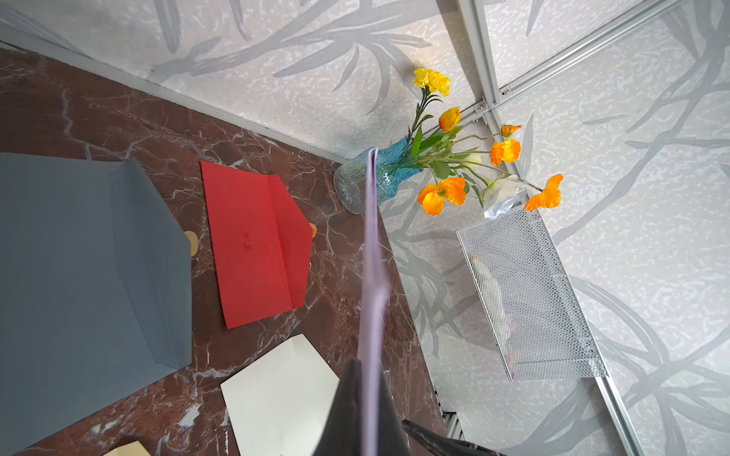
From the camera's view, compared with the grey envelope at (78, 276), is the red envelope at (256, 244) right or left? -> Right
Is the red envelope at (256, 244) less than 8 centimetres wide? Write 1 for yes and 0 for no. -> 0
